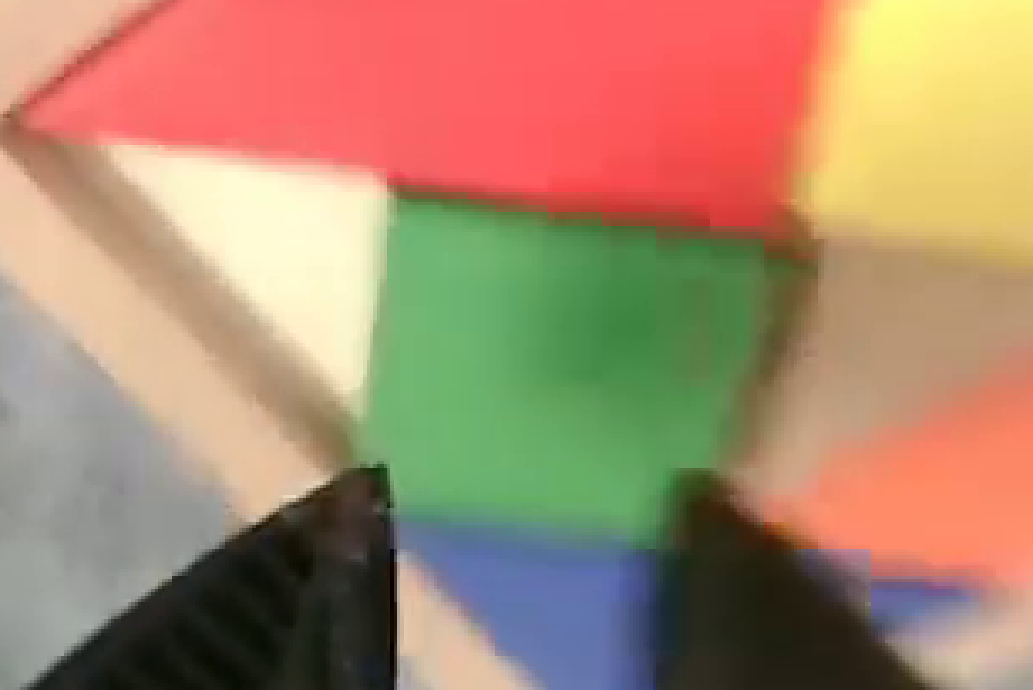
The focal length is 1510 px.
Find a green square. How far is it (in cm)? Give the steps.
Location: (566, 361)
Endpoints: (375, 349), (741, 401)
Size in pixels = sqrt((741 - 375)**2 + (401 - 349)**2) = 370 px
Actual size ~ 3.7 cm
Distance from the camera = focal length * actual size / size in pixels = 1510 * 3.7 / 370 = 15.1 cm
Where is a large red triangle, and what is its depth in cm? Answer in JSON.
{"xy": [550, 1], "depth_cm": 13.4}
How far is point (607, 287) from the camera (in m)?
0.145
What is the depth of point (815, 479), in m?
0.158
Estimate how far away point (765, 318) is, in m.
0.147
